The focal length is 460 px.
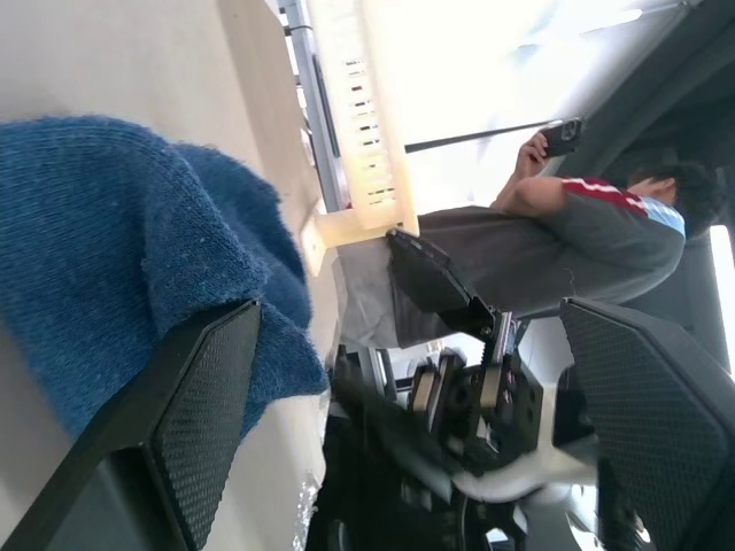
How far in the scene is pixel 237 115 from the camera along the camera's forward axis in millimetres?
278

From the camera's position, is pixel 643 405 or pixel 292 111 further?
pixel 292 111

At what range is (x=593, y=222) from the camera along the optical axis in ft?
3.012

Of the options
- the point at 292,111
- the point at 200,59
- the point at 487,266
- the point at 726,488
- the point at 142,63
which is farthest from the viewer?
the point at 487,266

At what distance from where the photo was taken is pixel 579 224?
0.923 meters

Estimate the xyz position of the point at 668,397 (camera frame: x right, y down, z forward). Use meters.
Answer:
(0.044, 0.018, 0.065)

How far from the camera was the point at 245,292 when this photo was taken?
93mm

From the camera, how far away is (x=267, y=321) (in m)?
0.101

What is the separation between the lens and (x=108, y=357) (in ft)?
0.314

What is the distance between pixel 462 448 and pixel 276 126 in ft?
1.016

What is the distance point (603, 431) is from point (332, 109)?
29.1cm

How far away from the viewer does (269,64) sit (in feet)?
1.357

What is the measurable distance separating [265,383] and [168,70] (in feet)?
0.498

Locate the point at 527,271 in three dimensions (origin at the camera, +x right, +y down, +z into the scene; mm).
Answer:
(333, -12, 937)

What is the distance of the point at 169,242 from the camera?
83mm

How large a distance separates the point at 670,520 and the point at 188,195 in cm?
9.4

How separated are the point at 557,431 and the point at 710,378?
14.1 centimetres

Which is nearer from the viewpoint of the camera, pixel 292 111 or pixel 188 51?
pixel 188 51

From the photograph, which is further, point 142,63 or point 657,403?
point 142,63

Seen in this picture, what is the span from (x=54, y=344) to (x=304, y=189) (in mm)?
397

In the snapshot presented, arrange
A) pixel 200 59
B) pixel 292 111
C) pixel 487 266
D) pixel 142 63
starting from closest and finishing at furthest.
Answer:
pixel 142 63 → pixel 200 59 → pixel 292 111 → pixel 487 266

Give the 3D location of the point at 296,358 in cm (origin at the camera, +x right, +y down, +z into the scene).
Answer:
(-1.6, 1.9, 10.6)

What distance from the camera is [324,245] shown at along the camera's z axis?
47.5cm
